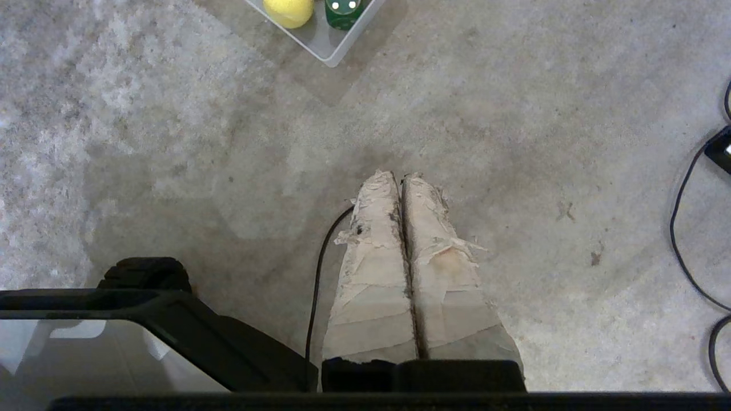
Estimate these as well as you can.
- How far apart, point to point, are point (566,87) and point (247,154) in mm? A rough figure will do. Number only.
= 460
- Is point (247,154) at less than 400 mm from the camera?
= no
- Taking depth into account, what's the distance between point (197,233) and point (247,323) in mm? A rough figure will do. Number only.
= 155
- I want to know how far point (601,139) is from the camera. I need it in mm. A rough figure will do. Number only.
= 511
